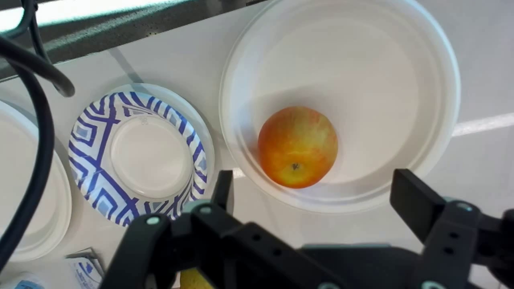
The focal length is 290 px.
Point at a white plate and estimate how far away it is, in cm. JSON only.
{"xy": [377, 84], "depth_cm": 28.4}
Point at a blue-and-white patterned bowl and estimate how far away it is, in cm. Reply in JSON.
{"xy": [150, 156], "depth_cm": 34.0}
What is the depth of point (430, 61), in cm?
26.3
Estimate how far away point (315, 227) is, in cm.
33.7
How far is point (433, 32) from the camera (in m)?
0.25
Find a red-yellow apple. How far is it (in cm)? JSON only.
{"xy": [297, 146], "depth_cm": 25.0}
